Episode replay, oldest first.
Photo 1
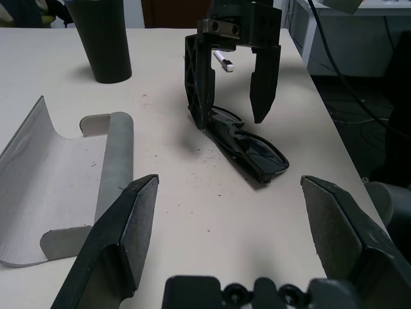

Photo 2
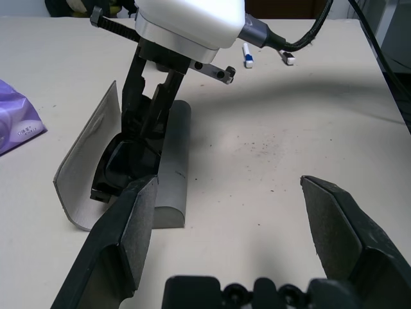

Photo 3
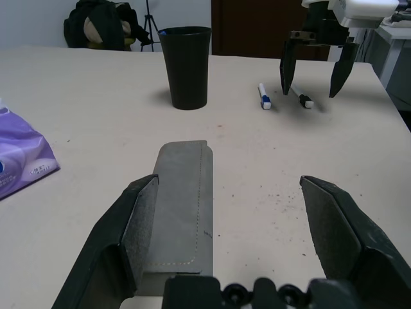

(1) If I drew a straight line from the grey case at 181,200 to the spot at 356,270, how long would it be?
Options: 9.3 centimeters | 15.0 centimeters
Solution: 15.0 centimeters
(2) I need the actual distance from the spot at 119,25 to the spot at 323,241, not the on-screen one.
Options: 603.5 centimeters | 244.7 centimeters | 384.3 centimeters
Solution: 244.7 centimeters
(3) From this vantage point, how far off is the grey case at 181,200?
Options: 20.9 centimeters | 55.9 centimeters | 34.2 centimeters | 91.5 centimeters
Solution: 20.9 centimeters
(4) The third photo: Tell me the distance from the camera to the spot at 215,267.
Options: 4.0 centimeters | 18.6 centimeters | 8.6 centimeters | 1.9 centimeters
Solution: 18.6 centimeters
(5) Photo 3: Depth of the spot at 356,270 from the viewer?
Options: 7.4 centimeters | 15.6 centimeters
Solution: 7.4 centimeters
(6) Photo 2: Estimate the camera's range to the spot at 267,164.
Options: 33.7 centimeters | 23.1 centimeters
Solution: 23.1 centimeters
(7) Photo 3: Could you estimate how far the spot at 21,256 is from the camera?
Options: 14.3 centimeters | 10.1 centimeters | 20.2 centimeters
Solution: 20.2 centimeters
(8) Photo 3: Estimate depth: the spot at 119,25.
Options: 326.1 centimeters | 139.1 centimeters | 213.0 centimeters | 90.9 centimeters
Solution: 213.0 centimeters
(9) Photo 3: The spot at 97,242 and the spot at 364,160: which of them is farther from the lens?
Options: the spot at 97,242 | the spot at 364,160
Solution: the spot at 364,160
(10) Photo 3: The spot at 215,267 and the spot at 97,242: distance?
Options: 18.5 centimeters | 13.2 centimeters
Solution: 13.2 centimeters
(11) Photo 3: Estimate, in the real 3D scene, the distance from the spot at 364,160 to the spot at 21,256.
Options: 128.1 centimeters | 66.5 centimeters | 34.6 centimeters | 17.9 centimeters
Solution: 34.6 centimeters
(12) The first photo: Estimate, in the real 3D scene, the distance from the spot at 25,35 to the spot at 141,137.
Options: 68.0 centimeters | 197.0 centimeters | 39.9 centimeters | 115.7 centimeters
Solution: 68.0 centimeters
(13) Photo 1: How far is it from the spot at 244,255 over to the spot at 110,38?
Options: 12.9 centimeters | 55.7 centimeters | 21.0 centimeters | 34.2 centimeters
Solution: 34.2 centimeters
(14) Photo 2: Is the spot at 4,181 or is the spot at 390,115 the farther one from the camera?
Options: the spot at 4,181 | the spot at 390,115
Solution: the spot at 390,115
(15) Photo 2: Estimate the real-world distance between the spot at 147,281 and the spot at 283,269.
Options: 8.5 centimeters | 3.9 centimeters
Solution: 8.5 centimeters
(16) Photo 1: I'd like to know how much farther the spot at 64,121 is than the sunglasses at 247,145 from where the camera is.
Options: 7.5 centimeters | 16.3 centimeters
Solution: 7.5 centimeters
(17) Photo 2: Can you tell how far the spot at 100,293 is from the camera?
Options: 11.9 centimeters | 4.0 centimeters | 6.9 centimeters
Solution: 6.9 centimeters
